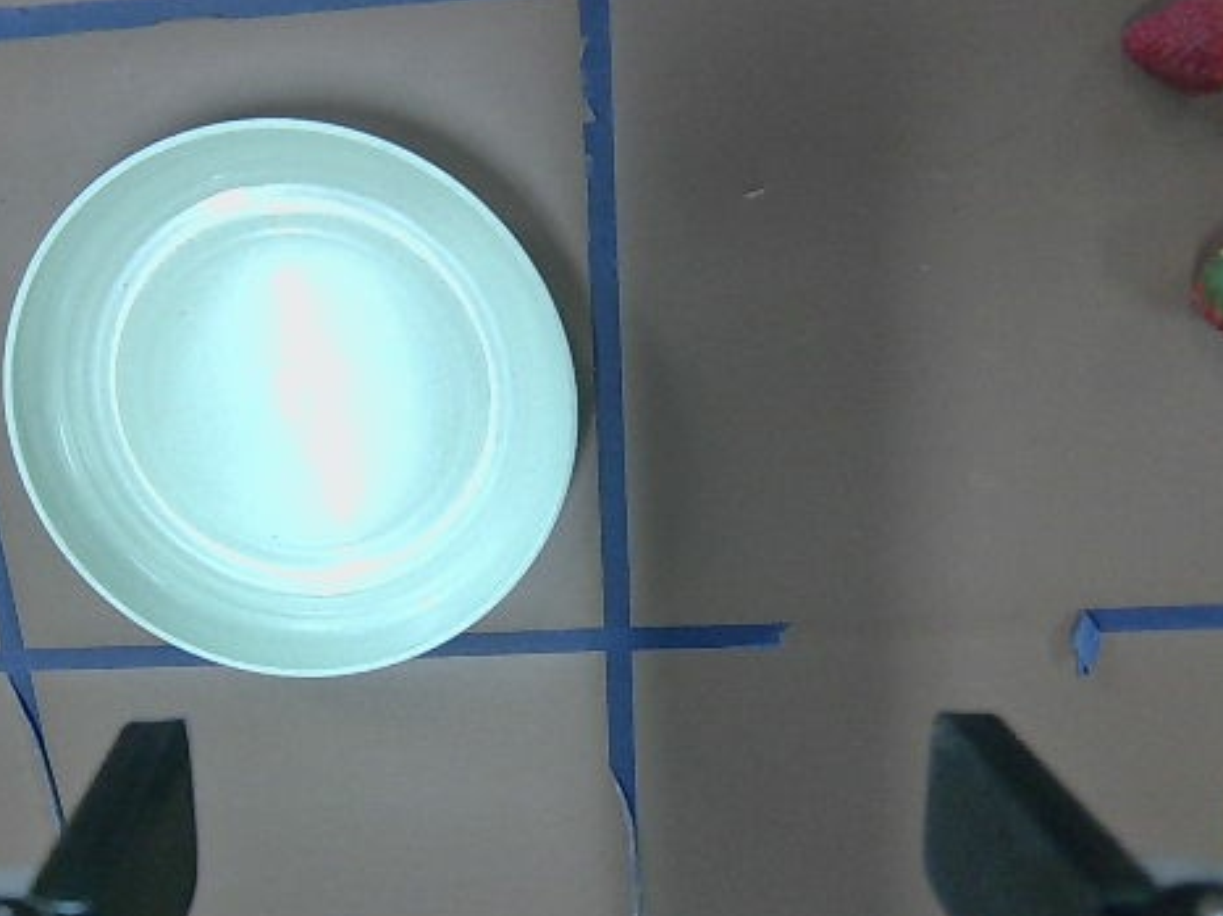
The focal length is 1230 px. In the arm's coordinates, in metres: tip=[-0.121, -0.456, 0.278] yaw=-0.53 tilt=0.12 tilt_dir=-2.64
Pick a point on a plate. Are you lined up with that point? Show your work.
Plate: at (295, 387)
Where the gripper would land: (570, 314)
Gap right in the image ≈ -0.096 m
Gap up in the image ≈ -0.024 m
Image right, in the arm's axes = (cos(yaw), sin(yaw)) = (cos(-0.53), sin(-0.53)) = (0.863, -0.506)
Image up, in the arm's axes = (-sin(yaw), cos(yaw)) = (0.506, 0.863)
Move = gap right × image right + gap up × image up = -0.096 × (0.863, -0.506) + (-0.024) × (0.506, 0.863) = (-0.095, 0.028) m
New position = tip + move = (-0.121, -0.456) + (-0.095, 0.028) = (-0.216, -0.428) m
Distance to move = √((-0.095)² + 0.028²) = 0.099 m
Lined up (within 0.02 m)? 0.099 ≥ 0.02, so no
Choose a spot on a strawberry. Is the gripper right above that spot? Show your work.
Strawberry: at (1203, 43)
Where the gripper would land: (570, 314)
Gap right in the image ≈ 0.184 m
Gap up in the image ≈ 0.086 m
Image right, in the arm's axes = (cos(yaw), sin(yaw)) = (cos(-0.53), sin(-0.53)) = (0.863, -0.506)
Image up, in the arm's axes = (-sin(yaw), cos(yaw)) = (0.506, 0.863)
Move = gap right × image right + gap up × image up = 0.184 × (0.863, -0.506) + 0.086 × (0.506, 0.863) = (0.202, -0.019) m
New position = tip + move = (-0.121, -0.456) + (0.202, -0.019) = (0.081, -0.475) m
Distance to move = √(0.202² + (-0.019)²) = 0.203 m
Lined up (within 0.02 m)? 0.203 ≥ 0.02, so no
